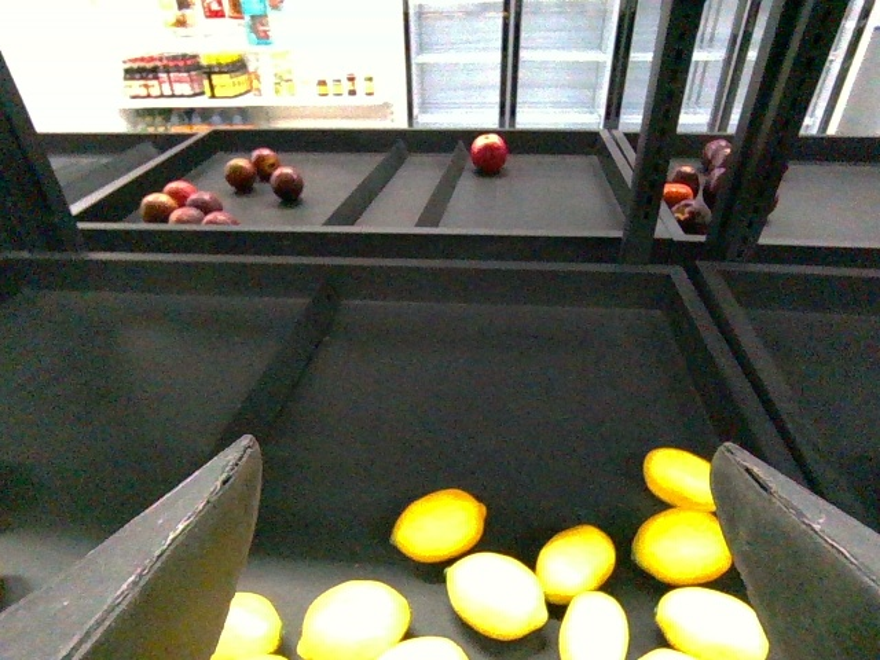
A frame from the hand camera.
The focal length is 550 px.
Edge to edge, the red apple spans 0.10m.
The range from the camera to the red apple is 1.47m.
